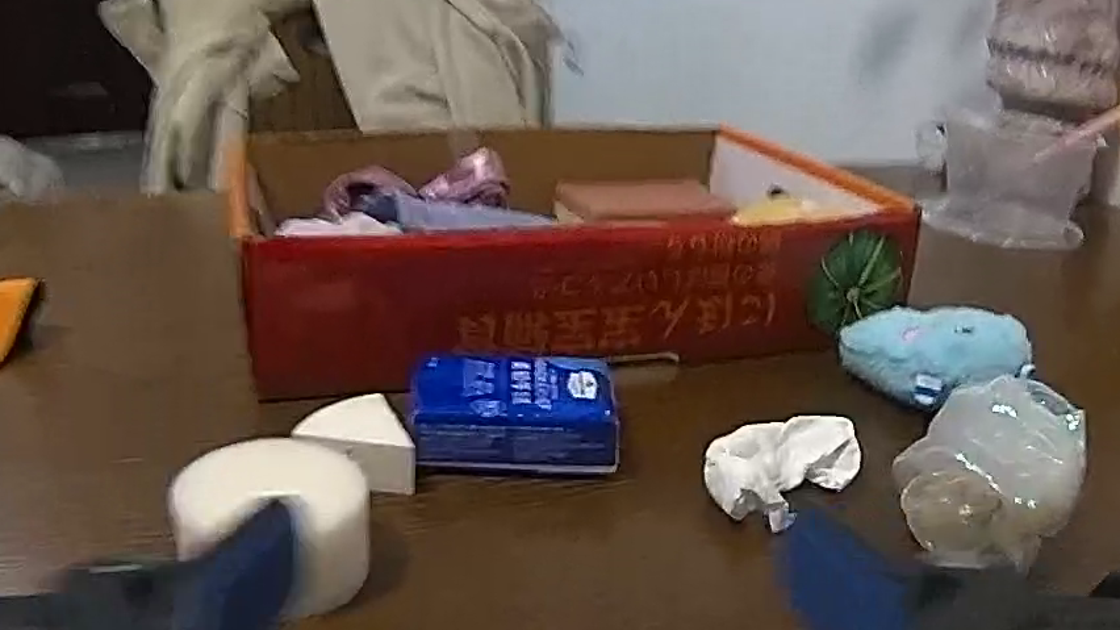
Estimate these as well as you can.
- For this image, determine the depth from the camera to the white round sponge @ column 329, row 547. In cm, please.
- 25.9 cm
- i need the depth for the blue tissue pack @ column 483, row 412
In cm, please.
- 34.3 cm
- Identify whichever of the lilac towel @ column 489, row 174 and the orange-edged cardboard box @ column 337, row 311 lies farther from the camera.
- the lilac towel
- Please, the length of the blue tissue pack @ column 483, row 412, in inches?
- 2.9 in
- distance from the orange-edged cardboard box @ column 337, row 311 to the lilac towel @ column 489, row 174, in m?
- 0.199 m
